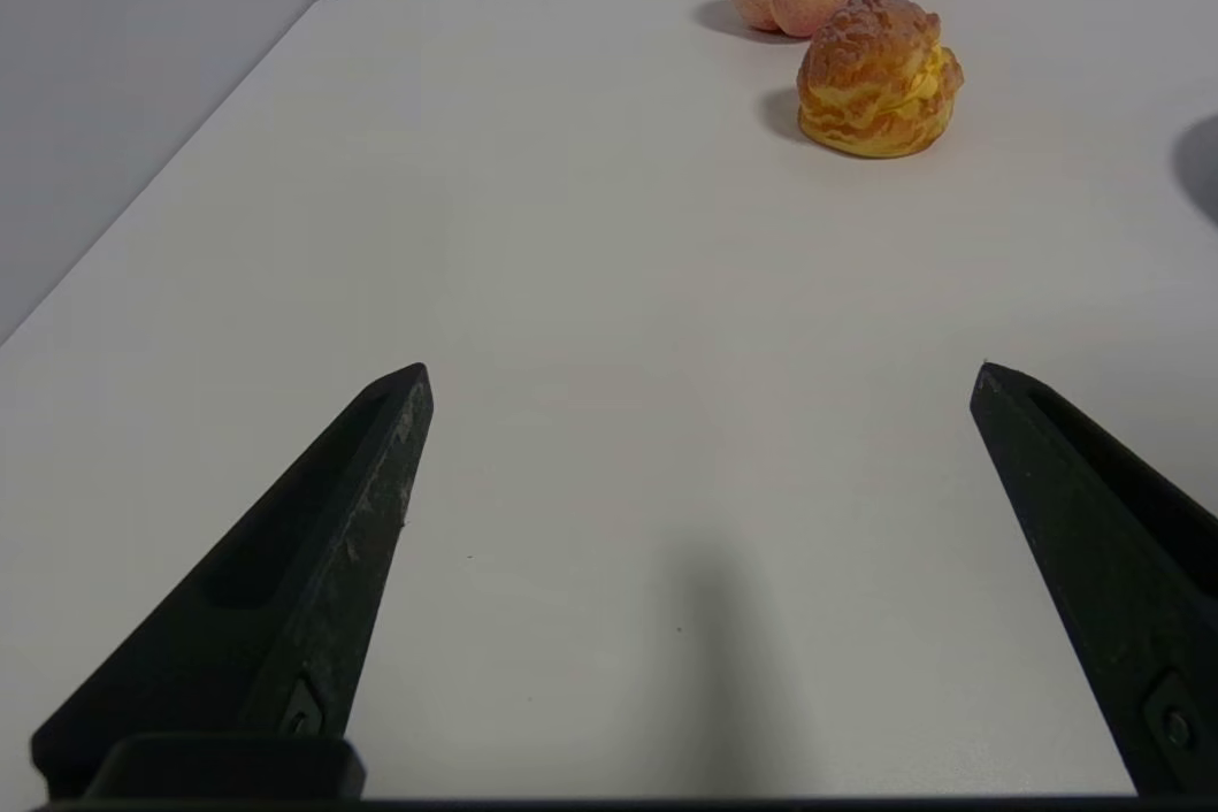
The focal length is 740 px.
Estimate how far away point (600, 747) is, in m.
0.17
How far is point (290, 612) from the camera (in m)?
0.07
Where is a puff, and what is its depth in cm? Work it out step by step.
Location: (879, 79)
Edges: (806, 53), (952, 101)
Size in pixels = sqrt((952 - 806)^2 + (101 - 53)^2) = 154 px
Real size ≈ 7.0 cm
Distance from the camera = focal length * real size / size in pixels = 740 * 7.0 / 154 = 33.6 cm
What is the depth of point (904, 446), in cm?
22.9
